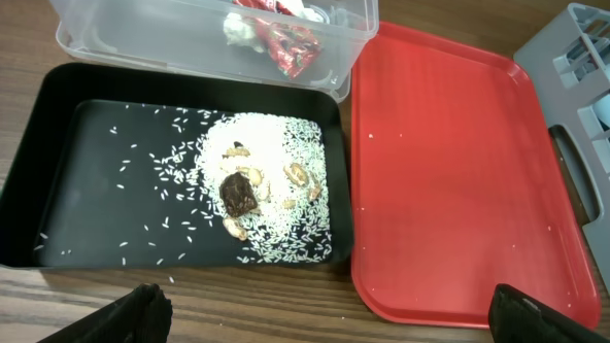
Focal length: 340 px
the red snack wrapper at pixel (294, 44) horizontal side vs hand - left
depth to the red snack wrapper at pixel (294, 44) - 0.34 m
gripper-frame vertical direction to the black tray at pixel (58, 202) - down
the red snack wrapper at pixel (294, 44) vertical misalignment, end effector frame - up 0.05 m
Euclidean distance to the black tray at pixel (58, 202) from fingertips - 0.29 m
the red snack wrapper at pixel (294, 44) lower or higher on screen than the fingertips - higher
